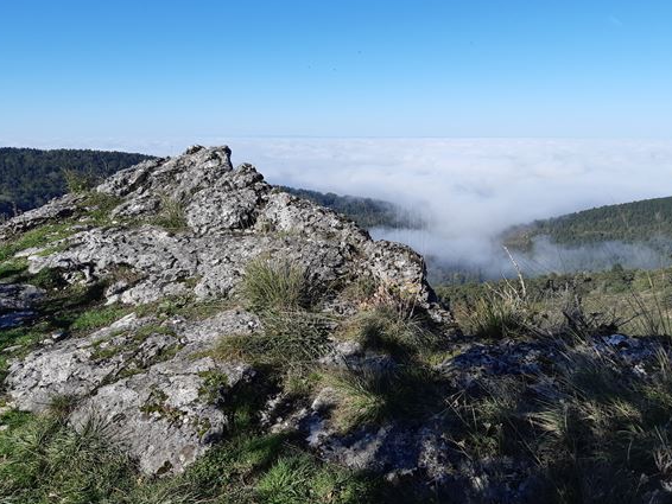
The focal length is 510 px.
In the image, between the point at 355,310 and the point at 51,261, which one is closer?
the point at 355,310

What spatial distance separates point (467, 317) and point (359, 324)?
142cm

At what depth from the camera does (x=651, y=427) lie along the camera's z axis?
357 centimetres

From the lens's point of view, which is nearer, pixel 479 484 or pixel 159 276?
pixel 479 484

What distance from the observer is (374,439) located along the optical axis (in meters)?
3.99

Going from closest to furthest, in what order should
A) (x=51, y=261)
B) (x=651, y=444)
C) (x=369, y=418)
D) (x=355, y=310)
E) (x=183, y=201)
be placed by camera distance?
(x=651, y=444), (x=369, y=418), (x=355, y=310), (x=51, y=261), (x=183, y=201)

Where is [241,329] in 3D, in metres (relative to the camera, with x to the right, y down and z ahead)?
(-1.01, 0.83, 5.38)

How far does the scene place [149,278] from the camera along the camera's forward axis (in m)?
6.80

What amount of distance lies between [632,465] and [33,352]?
562cm

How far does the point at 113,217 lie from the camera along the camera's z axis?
8.75 metres

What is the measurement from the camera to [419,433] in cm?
399

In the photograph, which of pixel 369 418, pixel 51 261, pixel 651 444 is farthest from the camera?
pixel 51 261

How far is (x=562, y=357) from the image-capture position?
4.78 meters

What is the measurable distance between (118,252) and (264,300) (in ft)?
9.46

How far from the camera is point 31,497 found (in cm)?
359

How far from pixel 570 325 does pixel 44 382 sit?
538 cm

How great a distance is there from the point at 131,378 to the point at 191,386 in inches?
27.3

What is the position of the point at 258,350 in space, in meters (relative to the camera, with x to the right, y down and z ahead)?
(-0.77, 0.98, 5.00)

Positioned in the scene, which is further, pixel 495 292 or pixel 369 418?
pixel 495 292

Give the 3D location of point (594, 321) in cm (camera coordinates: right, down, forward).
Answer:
(276, 75, 546)

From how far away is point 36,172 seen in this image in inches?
2839

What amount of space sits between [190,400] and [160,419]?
28cm

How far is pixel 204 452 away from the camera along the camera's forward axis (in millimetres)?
3941
